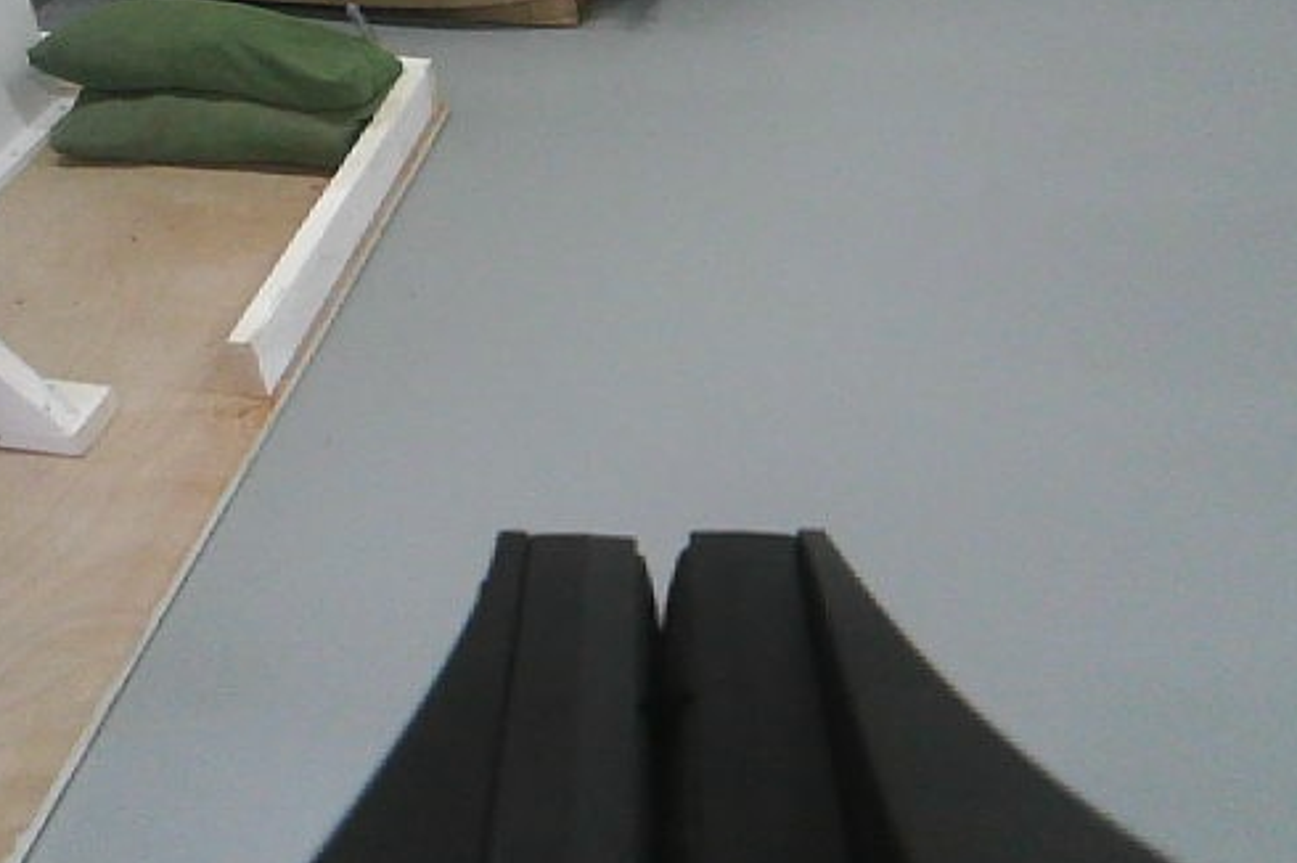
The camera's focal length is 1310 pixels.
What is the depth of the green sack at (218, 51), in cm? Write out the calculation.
Actual size ≈ 47.1 cm
Endpoints: (50, 35), (401, 70)
Apparent size = sqrt((401 - 50)^2 + (70 - 35)^2) = 353 px
Distance from the camera = focal length * actual size / apparent size = 1310 * 47.1 / 353 = 174.8 cm
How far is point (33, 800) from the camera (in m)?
1.073
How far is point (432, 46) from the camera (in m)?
2.171
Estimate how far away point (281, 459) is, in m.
1.402
